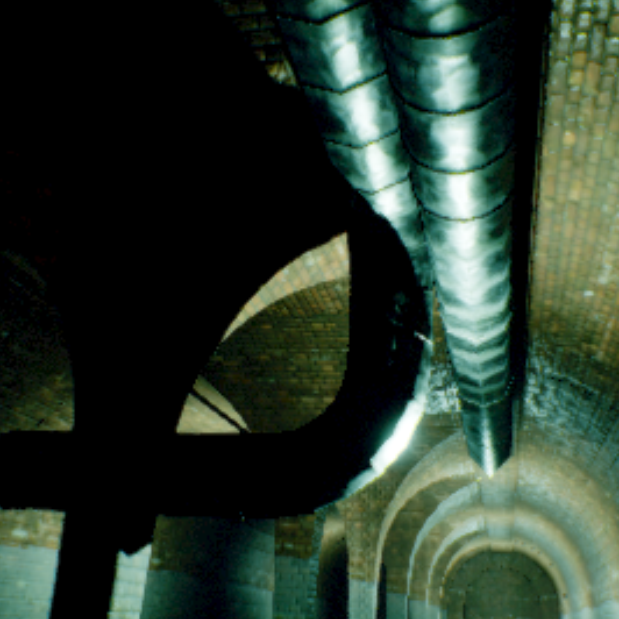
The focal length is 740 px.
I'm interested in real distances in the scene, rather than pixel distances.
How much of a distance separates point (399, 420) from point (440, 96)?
239 centimetres

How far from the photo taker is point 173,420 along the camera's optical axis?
5457mm

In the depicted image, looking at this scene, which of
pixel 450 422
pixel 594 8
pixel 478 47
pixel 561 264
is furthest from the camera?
pixel 450 422

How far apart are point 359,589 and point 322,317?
736 centimetres

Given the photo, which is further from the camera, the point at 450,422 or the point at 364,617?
the point at 364,617

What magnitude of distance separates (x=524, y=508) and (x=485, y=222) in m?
17.3

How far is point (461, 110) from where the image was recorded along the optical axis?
3560 mm

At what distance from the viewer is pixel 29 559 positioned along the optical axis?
11767 mm

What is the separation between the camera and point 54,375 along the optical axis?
10708mm

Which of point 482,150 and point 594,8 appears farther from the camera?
point 594,8

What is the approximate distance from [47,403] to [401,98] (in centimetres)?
901

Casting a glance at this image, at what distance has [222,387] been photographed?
31.8ft

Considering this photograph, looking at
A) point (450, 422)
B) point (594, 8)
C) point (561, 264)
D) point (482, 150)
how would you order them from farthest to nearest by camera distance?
point (450, 422) > point (561, 264) > point (594, 8) > point (482, 150)

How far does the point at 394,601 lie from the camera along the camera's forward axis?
18.2 m

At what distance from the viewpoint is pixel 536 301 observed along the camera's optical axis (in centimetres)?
775

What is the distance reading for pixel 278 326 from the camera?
29.1 feet

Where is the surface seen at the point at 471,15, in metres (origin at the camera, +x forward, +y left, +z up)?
(3.05, -0.65, 1.17)

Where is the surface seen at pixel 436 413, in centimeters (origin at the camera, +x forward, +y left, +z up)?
(1153, -198, -164)

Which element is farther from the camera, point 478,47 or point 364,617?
point 364,617

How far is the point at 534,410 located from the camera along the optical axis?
1134cm

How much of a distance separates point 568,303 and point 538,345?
1.41 m

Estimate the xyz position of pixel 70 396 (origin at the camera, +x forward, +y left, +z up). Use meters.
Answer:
(11.36, 3.65, -1.36)

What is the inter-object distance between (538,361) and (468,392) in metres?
2.01
